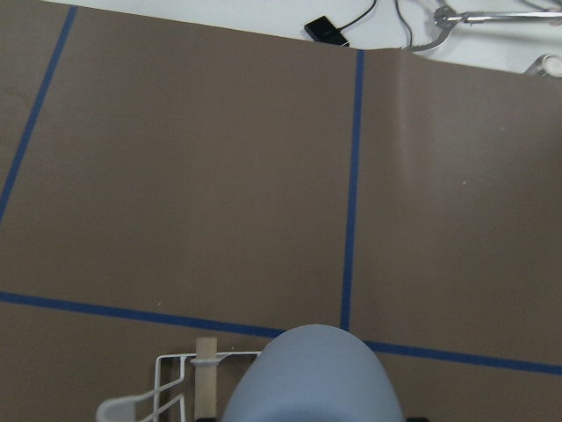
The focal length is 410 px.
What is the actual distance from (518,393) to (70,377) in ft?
1.536

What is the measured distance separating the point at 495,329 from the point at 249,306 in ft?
0.897

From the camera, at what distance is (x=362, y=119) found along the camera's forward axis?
52.6 centimetres

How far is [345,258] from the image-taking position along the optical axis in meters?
0.468

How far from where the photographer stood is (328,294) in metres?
0.455

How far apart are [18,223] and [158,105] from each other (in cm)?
21.3

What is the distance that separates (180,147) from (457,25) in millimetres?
471

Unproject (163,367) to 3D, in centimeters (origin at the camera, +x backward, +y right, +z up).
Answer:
(-42.1, -12.1, -16.0)

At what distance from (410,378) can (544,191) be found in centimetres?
28.9

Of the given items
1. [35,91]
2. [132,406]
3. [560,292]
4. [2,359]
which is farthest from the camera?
[35,91]

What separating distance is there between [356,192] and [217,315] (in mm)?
217

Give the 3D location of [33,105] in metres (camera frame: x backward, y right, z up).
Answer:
(-0.509, -0.309, 0.134)

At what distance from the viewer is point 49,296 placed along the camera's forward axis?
0.439 m

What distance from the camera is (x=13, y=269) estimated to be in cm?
44.6

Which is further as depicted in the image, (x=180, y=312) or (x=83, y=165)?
(x=83, y=165)

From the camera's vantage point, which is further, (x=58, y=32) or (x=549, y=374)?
(x=58, y=32)

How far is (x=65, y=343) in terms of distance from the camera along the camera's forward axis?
0.425 m

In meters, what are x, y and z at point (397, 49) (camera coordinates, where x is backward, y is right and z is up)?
(-0.562, 0.160, 0.225)

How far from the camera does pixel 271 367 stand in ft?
0.487

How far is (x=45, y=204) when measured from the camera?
1.543 feet

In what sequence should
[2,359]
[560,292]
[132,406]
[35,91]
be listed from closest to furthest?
[132,406] → [2,359] → [560,292] → [35,91]

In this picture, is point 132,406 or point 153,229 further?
point 153,229

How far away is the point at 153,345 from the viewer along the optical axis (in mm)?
429
